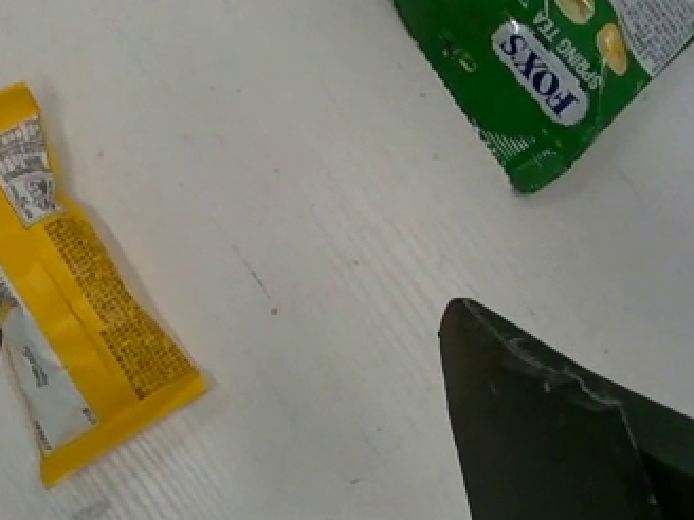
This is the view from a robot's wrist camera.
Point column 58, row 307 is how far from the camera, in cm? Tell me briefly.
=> The estimated depth of point column 58, row 307 from the camera is 27.7 cm.
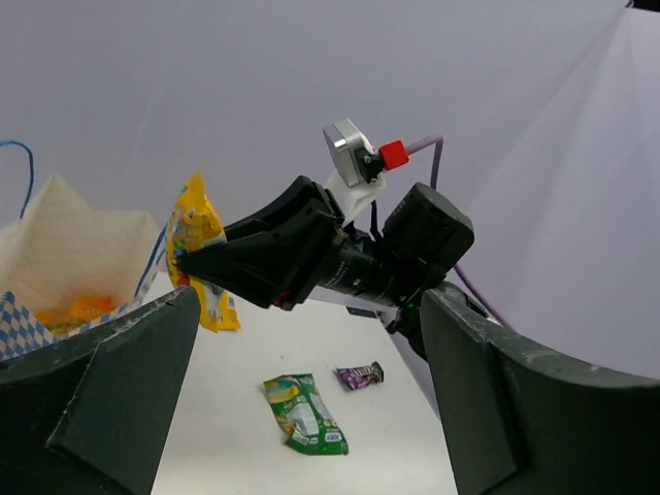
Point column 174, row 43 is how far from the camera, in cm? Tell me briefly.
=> The estimated depth of point column 174, row 43 from the camera is 65.5 cm.
